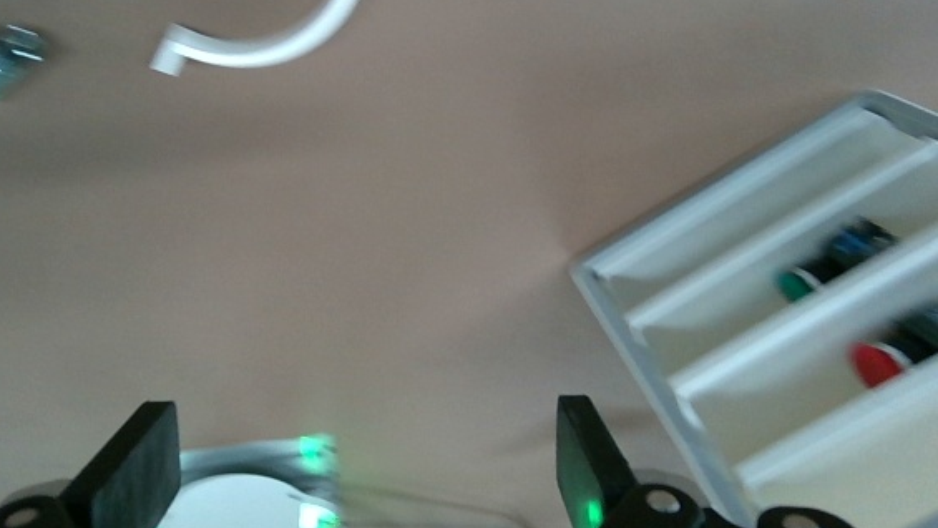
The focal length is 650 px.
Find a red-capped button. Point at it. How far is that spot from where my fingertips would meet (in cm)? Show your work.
Where the fingertips would meet: pixel (371, 413), depth ~ 16.4 cm
Red-capped button: pixel (884, 356), depth ~ 40.4 cm
Forward = object depth - fingertip depth = 40.4 - 16.4 = 24.0 cm
Right of the fingertips ~ 30.9 cm
Down from the fingertips ~ 5.6 cm
Straight-line distance = sqrt(forward**2 + right**2 + down**2) = sqrt(24.0**2 + 30.9**2 + 5.6**2) = 39.5 cm
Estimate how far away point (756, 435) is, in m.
0.410
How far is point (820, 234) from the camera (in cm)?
45.5
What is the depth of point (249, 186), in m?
0.479
